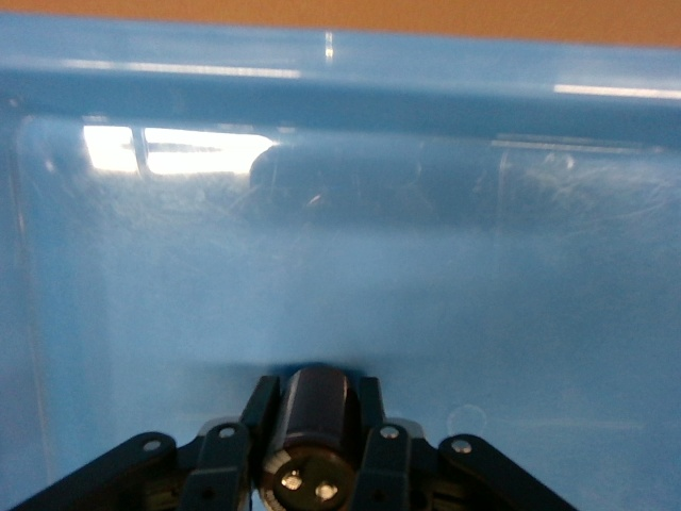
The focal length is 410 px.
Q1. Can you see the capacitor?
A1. yep

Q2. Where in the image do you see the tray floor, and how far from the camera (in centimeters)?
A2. (341, 289), 15.1 centimeters

